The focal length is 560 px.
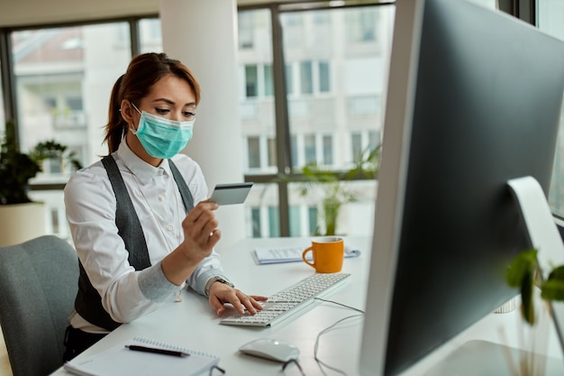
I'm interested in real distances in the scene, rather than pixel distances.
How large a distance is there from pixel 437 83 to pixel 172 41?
2.86m

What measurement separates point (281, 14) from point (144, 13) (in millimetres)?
1115

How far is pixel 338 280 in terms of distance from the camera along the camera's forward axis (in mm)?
1492

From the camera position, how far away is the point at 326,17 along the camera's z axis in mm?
4418

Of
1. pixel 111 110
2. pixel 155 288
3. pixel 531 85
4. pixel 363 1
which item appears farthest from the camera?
pixel 363 1

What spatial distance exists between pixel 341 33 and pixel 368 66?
1.09 ft

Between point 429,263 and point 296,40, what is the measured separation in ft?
13.1

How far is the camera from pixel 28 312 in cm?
141

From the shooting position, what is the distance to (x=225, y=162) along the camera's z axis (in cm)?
333

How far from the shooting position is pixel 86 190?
4.70ft

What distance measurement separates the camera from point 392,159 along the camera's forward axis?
25.9 inches

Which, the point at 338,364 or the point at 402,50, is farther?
the point at 338,364

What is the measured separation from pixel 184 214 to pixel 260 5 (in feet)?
10.2

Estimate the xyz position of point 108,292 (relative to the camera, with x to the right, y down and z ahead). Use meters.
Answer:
(-0.40, 0.24, 1.29)

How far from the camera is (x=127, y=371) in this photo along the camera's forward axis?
0.95m

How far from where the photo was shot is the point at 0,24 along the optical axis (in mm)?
4770

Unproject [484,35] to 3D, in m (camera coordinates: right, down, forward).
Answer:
(0.25, -0.19, 0.71)

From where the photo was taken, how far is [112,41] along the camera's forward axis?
4.80 metres

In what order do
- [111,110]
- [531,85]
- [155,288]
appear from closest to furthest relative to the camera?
[531,85], [155,288], [111,110]

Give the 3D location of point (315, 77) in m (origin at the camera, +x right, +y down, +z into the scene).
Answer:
(0.27, -0.88, 4.48)

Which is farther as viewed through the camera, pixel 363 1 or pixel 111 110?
pixel 363 1

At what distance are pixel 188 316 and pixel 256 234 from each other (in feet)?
11.1

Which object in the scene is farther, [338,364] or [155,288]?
[155,288]
